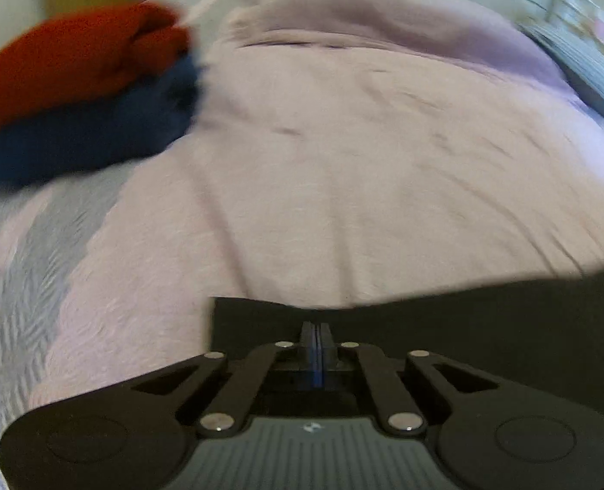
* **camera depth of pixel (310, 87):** 34 centimetres
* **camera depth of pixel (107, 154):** 24 centimetres
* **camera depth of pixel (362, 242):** 21 centimetres
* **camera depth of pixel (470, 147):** 30 centimetres
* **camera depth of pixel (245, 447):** 5 centimetres
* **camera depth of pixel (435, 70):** 41 centimetres
